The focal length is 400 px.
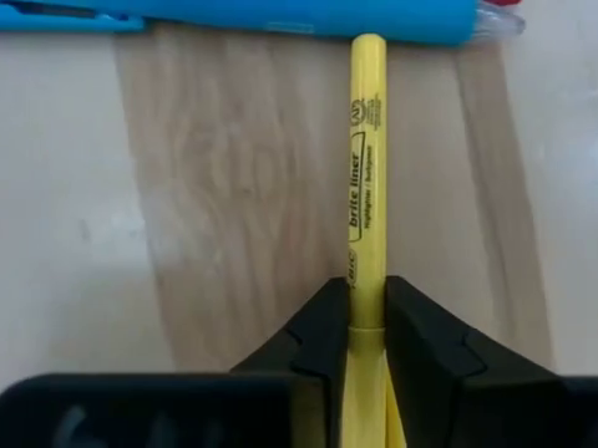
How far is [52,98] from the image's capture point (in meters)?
0.087

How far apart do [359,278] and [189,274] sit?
37 mm

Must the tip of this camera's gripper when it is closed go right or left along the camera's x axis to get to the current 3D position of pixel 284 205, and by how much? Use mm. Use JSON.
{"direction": "left", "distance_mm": 22}

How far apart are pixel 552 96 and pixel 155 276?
0.098m

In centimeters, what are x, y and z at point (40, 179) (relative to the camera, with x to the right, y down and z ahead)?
(-5.4, -0.9, 8.8)

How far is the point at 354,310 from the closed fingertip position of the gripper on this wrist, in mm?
21

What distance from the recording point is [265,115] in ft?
0.285

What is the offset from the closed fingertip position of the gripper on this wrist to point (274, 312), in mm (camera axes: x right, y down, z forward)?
(-24, 0, -18)

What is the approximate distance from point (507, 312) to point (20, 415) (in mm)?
87

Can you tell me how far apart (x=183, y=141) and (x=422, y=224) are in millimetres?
55

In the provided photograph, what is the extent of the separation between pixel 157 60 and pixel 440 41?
60 millimetres

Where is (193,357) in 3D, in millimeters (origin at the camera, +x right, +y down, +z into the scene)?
(-23, 30, 91)

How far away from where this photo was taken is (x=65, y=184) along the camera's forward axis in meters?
0.088

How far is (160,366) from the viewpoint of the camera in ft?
0.302

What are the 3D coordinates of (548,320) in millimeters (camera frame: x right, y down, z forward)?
(56, 22, 86)

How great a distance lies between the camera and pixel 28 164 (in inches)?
3.45

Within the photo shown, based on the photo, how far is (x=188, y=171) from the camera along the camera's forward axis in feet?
0.289

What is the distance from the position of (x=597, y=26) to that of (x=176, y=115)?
0.096 meters

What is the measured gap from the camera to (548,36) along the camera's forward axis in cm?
8.7

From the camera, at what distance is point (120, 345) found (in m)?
0.091

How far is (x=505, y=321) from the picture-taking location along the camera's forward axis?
8.7cm
